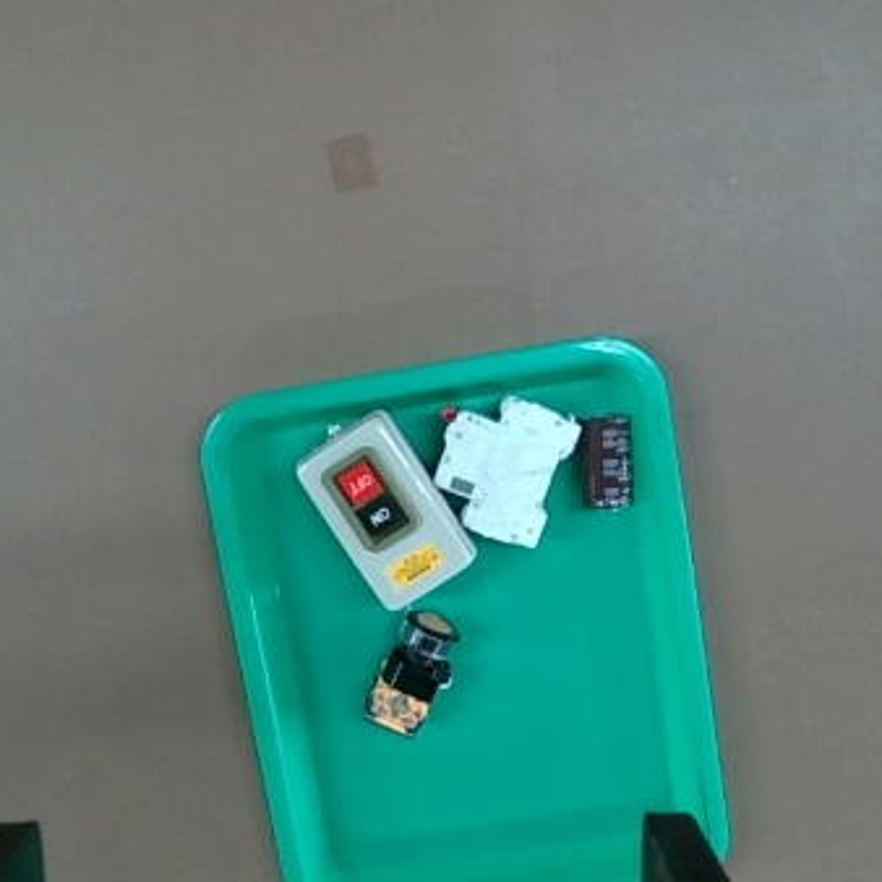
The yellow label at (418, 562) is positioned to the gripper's right.
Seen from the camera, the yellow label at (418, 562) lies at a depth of 54.9 cm.
